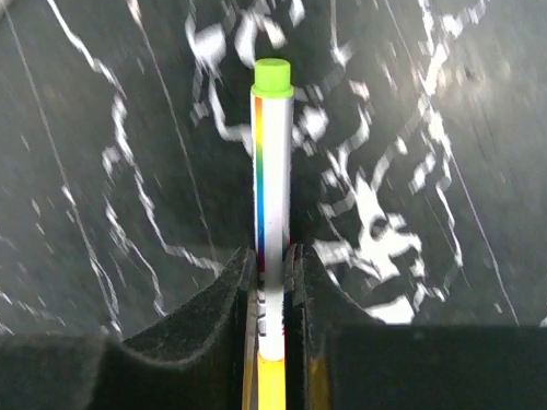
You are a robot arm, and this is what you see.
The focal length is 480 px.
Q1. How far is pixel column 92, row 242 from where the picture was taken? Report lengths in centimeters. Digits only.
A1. 16.0

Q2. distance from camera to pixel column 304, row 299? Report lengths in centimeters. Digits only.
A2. 9.7

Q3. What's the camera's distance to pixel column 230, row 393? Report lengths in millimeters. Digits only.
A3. 74

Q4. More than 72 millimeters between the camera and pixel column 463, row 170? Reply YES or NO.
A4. YES

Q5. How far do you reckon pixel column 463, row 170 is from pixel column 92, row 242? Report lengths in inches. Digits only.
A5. 4.7

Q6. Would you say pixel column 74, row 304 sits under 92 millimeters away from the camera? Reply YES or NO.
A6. NO

